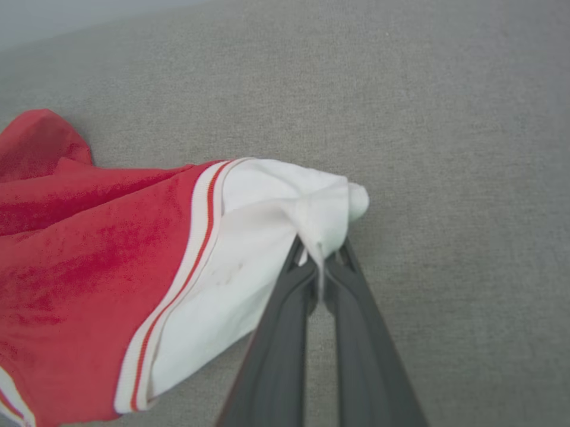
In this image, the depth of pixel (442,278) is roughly 165 millimetres.
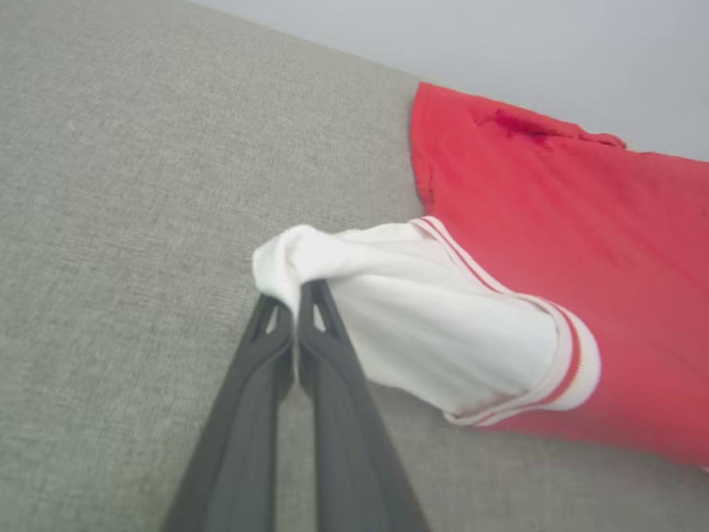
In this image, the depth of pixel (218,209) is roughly 192 millimetres.
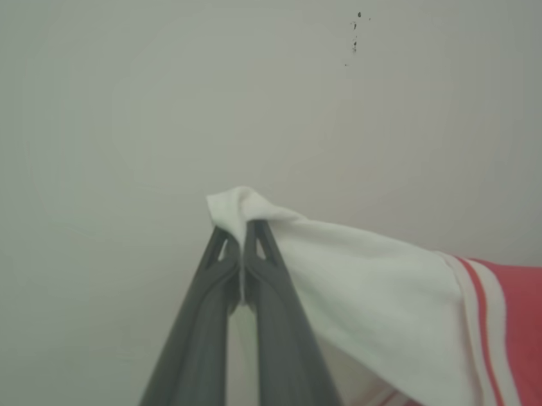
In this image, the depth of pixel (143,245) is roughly 332 millimetres.
